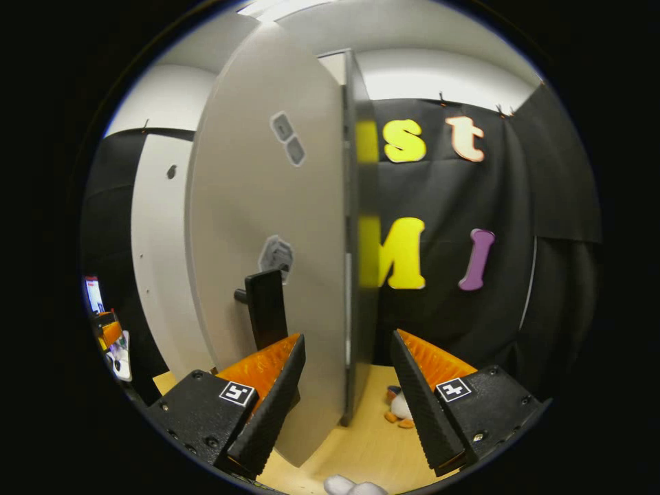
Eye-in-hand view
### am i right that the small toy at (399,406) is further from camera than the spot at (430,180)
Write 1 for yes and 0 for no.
0

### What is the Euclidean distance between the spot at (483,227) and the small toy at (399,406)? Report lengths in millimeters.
about 770 millimetres

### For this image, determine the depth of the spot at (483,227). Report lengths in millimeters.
about 630 millimetres

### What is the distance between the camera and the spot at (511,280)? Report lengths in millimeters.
about 597 millimetres

